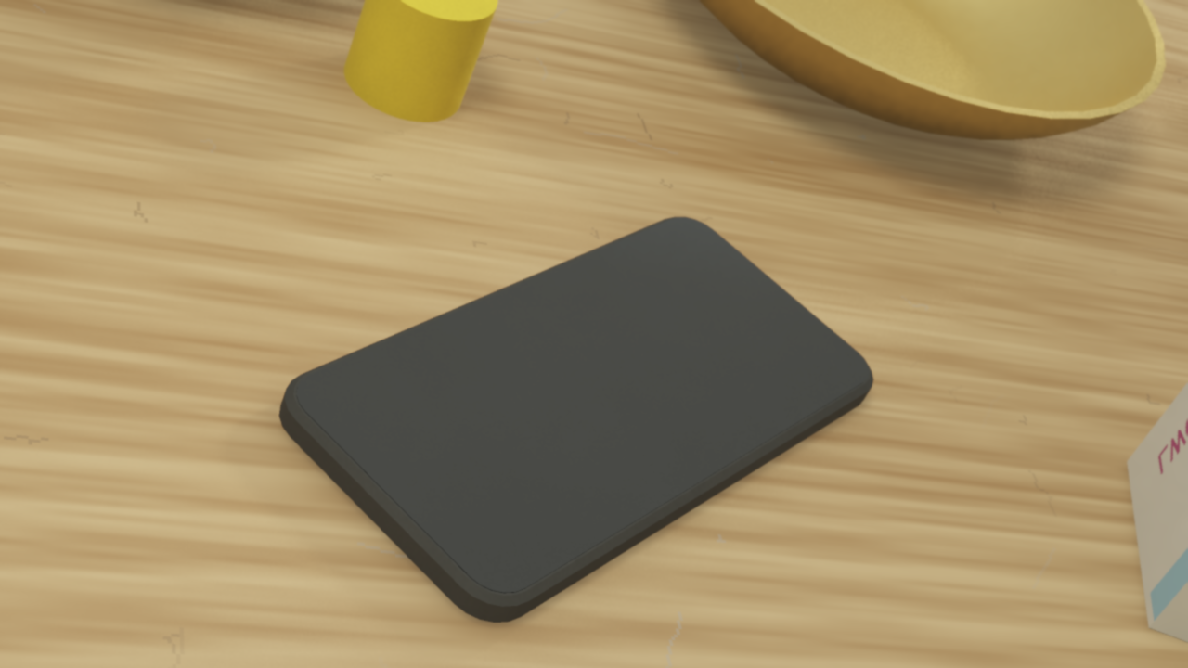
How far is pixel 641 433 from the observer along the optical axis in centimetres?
39.9

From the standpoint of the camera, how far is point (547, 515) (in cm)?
37.0

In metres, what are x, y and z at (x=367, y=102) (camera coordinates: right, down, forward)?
(-0.058, -0.060, 0.469)

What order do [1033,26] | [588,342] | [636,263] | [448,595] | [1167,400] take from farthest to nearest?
[1033,26], [1167,400], [636,263], [588,342], [448,595]

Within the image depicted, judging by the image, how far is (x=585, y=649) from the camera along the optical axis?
358mm

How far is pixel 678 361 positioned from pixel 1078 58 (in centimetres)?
24.1

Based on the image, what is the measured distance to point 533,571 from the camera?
357 millimetres

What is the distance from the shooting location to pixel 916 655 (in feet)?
1.277

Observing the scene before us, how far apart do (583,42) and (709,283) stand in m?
0.113

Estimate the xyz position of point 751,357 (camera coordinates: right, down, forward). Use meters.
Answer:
(0.037, 0.006, 0.433)

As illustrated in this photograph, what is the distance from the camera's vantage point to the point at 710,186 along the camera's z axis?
19.57 inches

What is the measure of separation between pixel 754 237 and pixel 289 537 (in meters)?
0.180

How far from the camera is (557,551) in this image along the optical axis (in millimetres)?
363

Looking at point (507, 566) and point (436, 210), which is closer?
point (507, 566)

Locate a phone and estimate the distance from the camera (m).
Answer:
(573,412), 0.396 m

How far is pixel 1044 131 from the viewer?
523 millimetres

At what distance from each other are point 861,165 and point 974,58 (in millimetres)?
93

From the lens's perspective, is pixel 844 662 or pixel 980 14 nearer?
pixel 844 662
